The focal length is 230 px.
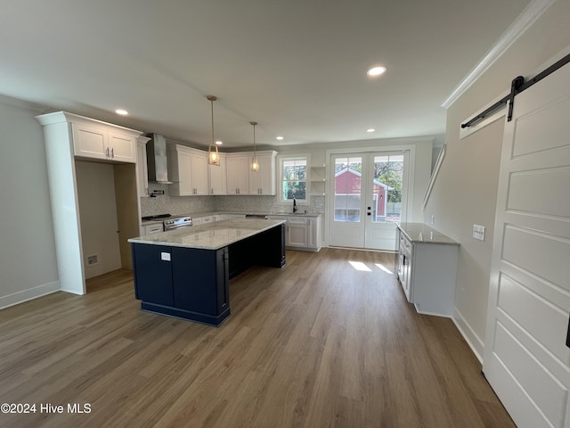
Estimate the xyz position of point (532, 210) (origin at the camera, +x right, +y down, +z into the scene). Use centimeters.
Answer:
(146, -2, 134)

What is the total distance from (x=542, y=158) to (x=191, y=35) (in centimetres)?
236

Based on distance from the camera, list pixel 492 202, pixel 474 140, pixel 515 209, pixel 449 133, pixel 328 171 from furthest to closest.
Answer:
pixel 328 171
pixel 449 133
pixel 474 140
pixel 492 202
pixel 515 209

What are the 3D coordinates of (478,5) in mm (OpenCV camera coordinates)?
(1181, -1268, 1380)

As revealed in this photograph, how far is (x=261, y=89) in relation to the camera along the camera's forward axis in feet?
8.28

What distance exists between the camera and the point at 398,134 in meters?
4.60

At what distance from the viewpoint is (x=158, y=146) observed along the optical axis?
439 centimetres

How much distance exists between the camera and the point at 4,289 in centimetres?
284

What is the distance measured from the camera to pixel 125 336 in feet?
7.44

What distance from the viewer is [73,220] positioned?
313cm

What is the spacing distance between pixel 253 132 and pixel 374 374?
13.4 ft

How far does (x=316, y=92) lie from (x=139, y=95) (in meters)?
2.09

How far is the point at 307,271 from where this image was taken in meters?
4.10

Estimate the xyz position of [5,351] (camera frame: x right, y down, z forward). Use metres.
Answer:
(-2.53, 1.25, 2.05)

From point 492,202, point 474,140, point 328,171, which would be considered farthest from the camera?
point 328,171

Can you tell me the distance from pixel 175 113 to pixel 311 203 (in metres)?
3.52

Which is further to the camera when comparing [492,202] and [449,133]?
[449,133]

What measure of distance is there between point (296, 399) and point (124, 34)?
2.85 m

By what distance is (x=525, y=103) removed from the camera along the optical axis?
56.1 inches

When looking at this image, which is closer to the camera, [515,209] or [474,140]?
[515,209]

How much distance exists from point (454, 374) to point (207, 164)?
5.68m

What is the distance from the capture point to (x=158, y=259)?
2586 mm

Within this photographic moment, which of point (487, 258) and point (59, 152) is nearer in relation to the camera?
point (487, 258)
